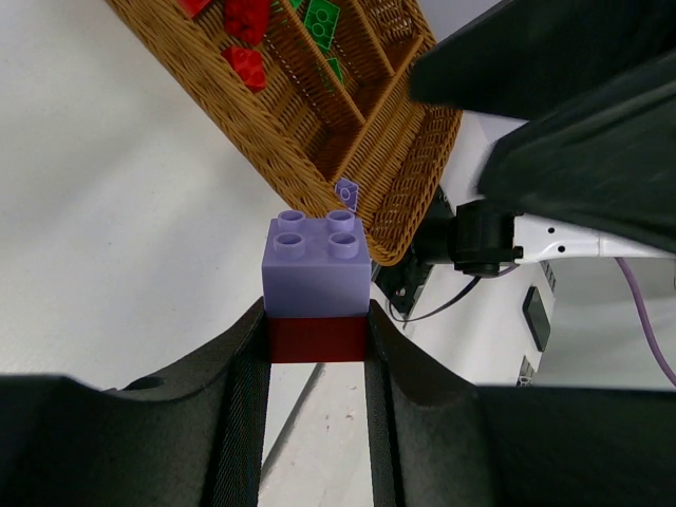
[INFO] distance camera to the dark red brick near (317, 340) (inches): 5
[INFO] Distance (the surface at (267, 431), the dark red brick near (317, 340)) (inches): 12
[INFO] the lilac four-stud brick near (317, 264) depth (inches): 5
[INFO] the surface at (372, 150) z distance from camera (inches): 20
[INFO] viewer distance to the surface at (404, 138) (inches): 22
[INFO] camera depth of the surface at (267, 431) (inches): 16
